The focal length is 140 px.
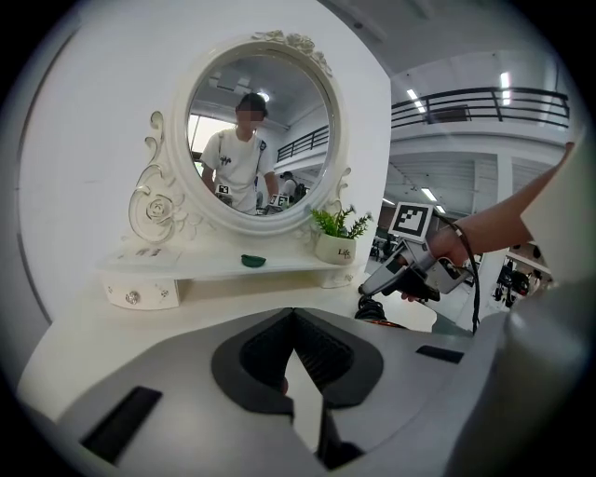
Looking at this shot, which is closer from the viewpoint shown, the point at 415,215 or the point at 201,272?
the point at 415,215

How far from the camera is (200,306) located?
0.819 ft

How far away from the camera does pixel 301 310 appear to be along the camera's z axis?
0.326 feet

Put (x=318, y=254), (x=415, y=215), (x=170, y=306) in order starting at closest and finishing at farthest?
(x=415, y=215) → (x=170, y=306) → (x=318, y=254)

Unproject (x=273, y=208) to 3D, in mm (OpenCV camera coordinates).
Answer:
(-63, -87, 405)

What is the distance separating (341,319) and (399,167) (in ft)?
13.767

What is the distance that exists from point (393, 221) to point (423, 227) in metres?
0.054

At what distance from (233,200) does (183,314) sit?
28.9 cm

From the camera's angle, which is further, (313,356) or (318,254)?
(318,254)

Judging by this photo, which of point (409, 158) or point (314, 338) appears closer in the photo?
point (314, 338)

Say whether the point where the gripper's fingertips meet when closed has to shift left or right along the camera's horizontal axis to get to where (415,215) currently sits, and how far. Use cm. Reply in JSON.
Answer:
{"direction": "right", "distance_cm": 19.1}

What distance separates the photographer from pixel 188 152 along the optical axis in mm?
241

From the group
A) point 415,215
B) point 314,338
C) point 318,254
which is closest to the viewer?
point 314,338

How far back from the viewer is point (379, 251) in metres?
4.296

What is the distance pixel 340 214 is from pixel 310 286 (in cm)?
24.5

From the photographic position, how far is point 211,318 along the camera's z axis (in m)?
0.233

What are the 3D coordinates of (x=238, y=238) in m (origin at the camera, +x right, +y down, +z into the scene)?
(-0.151, 0.001, 0.364)

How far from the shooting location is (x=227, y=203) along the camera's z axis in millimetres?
338

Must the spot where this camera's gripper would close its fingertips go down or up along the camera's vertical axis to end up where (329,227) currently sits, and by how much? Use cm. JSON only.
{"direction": "up", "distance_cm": 8.3}

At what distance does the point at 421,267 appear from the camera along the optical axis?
16.8 centimetres

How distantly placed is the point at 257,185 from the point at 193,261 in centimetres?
25.1

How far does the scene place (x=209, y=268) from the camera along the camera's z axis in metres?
0.247

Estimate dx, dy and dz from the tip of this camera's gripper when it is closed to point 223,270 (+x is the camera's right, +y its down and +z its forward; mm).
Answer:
(-147, 11, 143)

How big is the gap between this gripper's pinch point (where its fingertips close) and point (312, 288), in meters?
0.327

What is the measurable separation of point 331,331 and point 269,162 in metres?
0.414

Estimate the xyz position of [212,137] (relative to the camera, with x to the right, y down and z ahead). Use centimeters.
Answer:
(-20.1, -24.7, 27.2)

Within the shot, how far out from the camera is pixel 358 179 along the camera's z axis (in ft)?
1.725
